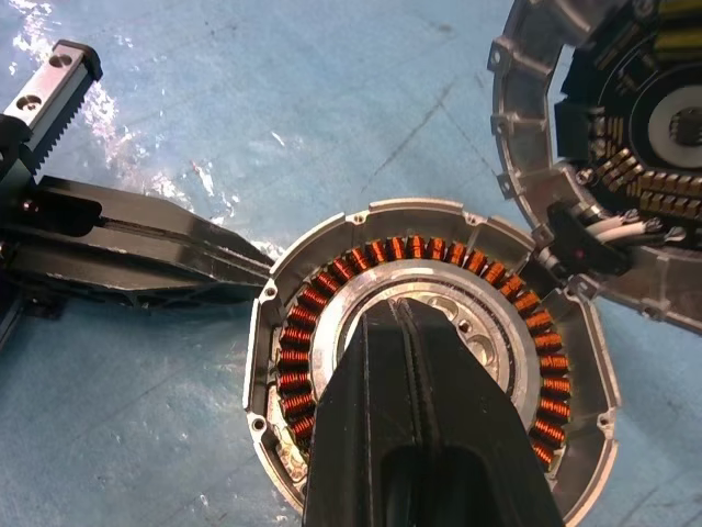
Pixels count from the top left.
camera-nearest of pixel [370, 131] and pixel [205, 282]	pixel [205, 282]
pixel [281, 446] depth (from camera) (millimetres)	112
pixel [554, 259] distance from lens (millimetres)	125
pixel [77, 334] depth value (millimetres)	146
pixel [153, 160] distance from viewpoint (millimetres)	184
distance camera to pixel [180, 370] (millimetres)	143
